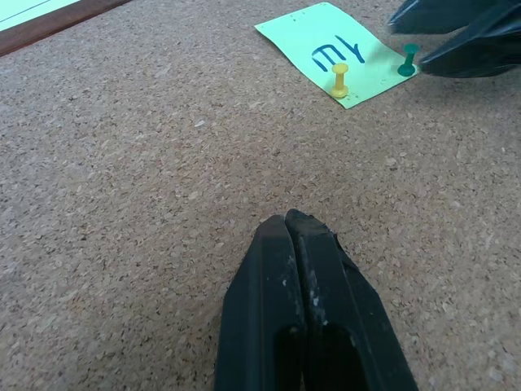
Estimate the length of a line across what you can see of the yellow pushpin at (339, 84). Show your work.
Real size: about 1.5 cm
Opposite edges: (339, 63), (339, 98)
Apparent size = 98 - 63 = 35 px
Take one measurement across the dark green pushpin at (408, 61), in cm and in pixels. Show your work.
Real size: about 1.6 cm
Opposite edges: (405, 76), (413, 44)
Apparent size = sqrt((413 - 405)^2 + (76 - 44)^2) = 33 px
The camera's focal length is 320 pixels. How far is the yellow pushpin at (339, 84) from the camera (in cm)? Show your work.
Distance from the camera = focal length * real size / apparent size = 320 * 1.5 / 35 = 13.7 cm
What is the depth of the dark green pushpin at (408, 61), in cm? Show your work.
Distance from the camera = focal length * real size / apparent size = 320 * 1.6 / 33 = 15.5 cm
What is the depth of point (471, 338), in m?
0.088
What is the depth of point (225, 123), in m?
0.134
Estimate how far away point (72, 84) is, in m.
0.147
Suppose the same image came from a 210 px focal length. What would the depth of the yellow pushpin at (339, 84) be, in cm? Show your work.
Distance from the camera = focal length * real size / apparent size = 210 * 1.5 / 35 = 9.0 cm
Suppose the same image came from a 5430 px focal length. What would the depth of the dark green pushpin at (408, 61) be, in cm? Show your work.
Distance from the camera = focal length * real size / apparent size = 5430 * 1.6 / 33 = 263.3 cm
